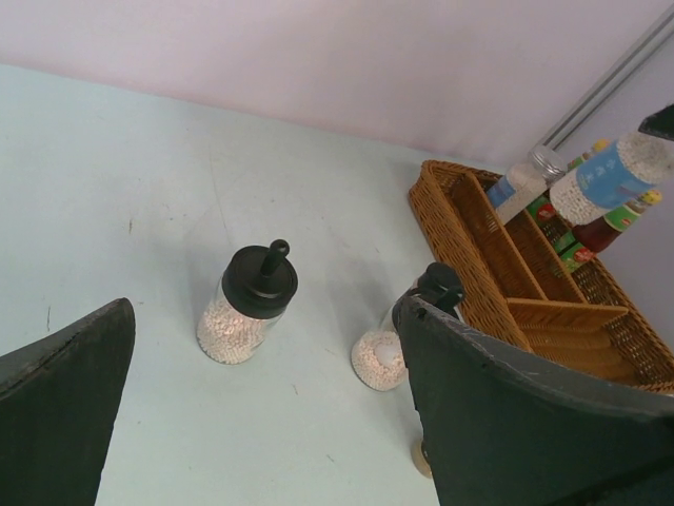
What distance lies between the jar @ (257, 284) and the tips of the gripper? That's about 219 mm.
